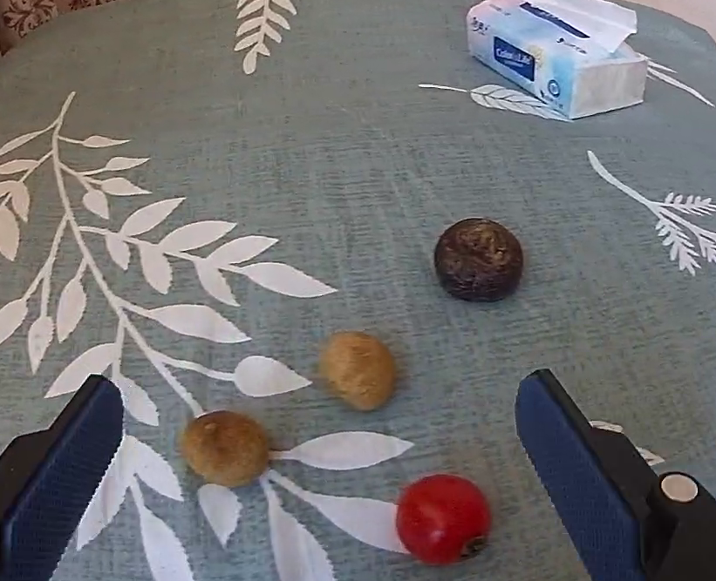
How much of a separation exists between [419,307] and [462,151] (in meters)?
0.122

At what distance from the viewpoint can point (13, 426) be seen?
0.173m

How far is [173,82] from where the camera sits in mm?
364

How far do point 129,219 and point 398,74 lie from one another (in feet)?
0.748

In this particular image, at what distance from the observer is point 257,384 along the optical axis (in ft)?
0.653

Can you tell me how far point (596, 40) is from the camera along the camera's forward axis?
1.078ft

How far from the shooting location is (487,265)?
0.221 metres

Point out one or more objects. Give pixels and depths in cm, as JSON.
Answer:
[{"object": "tomato", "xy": [445, 518], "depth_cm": 14.6}]

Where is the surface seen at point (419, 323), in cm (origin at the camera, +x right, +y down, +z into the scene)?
(2.6, 1.4, 22.3)

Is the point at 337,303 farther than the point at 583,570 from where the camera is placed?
Yes

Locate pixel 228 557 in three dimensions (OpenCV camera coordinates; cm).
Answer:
(-3.9, 8.6, 15.3)

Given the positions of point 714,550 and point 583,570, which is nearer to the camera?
point 714,550

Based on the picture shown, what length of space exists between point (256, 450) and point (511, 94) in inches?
12.29

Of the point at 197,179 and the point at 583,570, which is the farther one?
the point at 197,179

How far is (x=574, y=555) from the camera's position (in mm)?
154

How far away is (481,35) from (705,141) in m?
0.197

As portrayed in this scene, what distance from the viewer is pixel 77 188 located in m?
0.270

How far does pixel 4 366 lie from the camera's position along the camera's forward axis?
0.191 metres
